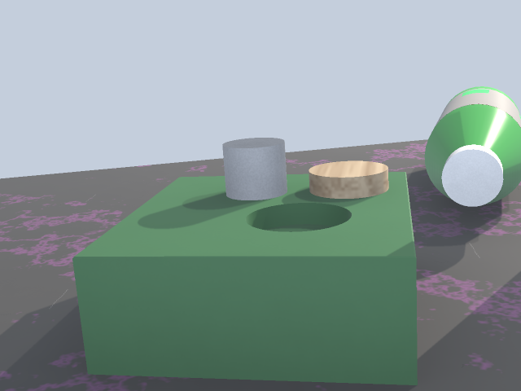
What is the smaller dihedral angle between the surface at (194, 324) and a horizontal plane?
90°

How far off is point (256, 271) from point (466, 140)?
20.1 centimeters

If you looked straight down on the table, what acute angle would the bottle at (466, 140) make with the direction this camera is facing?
19°

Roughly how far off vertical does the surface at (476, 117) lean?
66°

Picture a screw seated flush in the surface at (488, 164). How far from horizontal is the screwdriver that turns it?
0°

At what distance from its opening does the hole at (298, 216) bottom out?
0.9 centimeters

